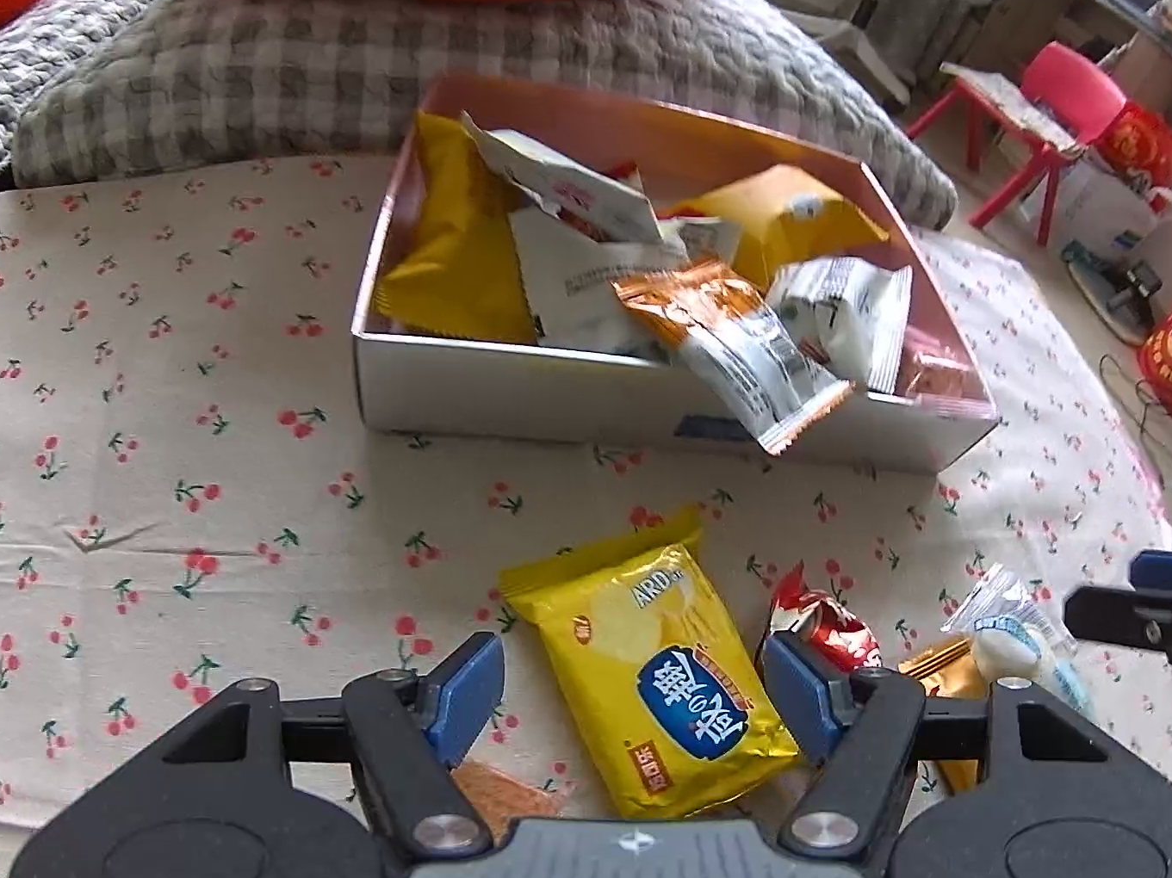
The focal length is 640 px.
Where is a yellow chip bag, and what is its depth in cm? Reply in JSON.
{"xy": [679, 723], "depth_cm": 16.6}
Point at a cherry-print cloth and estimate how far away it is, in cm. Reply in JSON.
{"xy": [176, 510], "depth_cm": 17.6}
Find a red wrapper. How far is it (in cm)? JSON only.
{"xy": [794, 610], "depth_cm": 20.5}
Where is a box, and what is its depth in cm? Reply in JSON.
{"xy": [435, 385], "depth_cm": 19.1}
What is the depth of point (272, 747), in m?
0.072
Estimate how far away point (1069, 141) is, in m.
1.081
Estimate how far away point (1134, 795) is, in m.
0.053
